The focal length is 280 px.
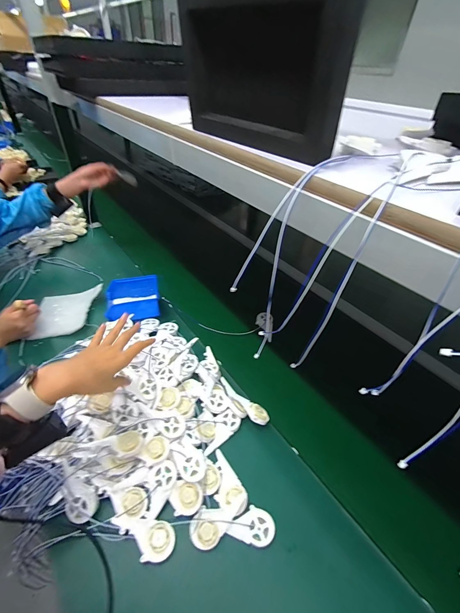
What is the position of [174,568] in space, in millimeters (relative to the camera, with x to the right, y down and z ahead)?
(-78, 369, 389)

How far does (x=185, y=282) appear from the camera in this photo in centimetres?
138.5

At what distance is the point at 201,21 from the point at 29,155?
1.986 m

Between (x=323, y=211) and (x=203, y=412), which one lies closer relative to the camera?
(x=323, y=211)

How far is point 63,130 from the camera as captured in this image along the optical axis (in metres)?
0.918

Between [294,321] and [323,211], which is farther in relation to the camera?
[294,321]

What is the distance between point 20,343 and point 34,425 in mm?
422

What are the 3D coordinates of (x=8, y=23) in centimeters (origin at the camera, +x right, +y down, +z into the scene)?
(-110.4, -141.4, 137.8)

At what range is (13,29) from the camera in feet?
4.650

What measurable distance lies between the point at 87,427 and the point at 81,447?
37 mm

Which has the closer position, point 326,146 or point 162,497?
point 326,146

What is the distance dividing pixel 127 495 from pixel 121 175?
88.6cm

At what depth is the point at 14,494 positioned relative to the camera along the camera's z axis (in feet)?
1.480

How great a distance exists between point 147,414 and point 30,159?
201.3 cm

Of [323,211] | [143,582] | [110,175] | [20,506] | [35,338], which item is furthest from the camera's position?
[110,175]

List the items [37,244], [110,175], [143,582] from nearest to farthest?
[143,582] → [110,175] → [37,244]

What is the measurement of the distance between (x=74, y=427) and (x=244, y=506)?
0.330 m

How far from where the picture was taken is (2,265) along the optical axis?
2.887 ft

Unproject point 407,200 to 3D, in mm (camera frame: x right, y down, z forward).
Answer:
(149, -89, 231)

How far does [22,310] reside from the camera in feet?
2.096

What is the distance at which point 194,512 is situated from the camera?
42.5 cm

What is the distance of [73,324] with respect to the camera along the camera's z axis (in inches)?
27.64

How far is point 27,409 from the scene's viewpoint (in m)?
0.326
